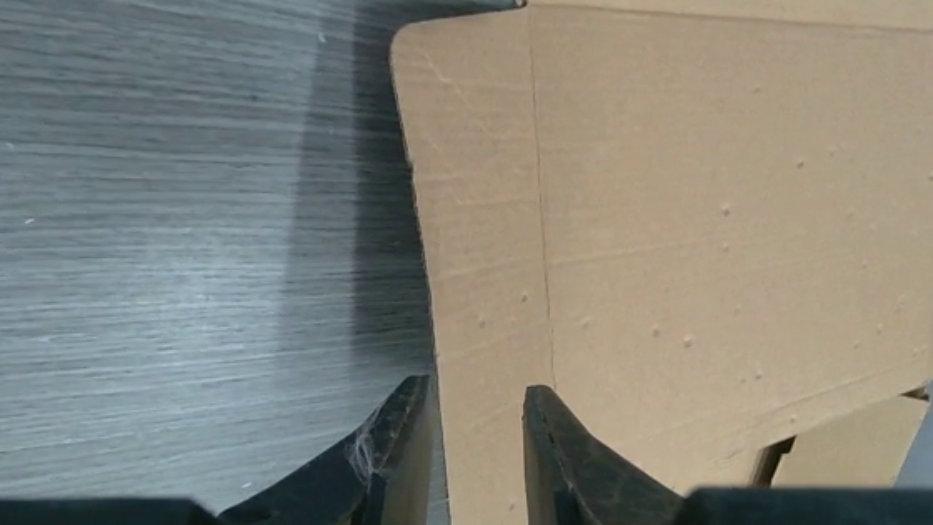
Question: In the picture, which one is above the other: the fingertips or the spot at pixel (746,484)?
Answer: The fingertips appear above the spot at pixel (746,484) in the picture.

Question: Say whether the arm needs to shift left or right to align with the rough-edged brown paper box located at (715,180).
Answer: I'm going with right.

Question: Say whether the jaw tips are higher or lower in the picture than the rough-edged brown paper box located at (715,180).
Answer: The jaw tips are lower in the picture.

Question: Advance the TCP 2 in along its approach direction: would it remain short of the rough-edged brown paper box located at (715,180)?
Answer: yes

